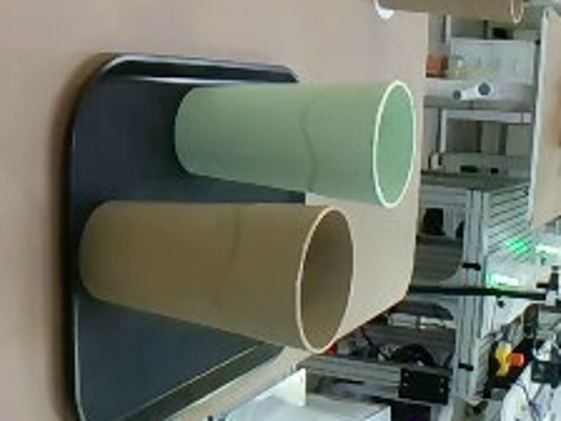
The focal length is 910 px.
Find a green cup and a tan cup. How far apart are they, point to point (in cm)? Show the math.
Green cup: at (339, 141), depth ≈ 58.1 cm
Tan cup: at (261, 271), depth ≈ 49.8 cm
Offset across the image ≈ 9.7 cm
Depth offset = 58.1 - 49.8 = 8.3 cm
Distance = sqrt(offset across the image^2 + depth offset^2) = sqrt(9.7^2 + 8.3^2) = 12.8 cm
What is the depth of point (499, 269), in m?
2.636
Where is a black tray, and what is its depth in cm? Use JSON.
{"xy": [138, 367], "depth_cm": 64.0}
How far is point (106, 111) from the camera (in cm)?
56.2
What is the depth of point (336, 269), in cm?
56.4
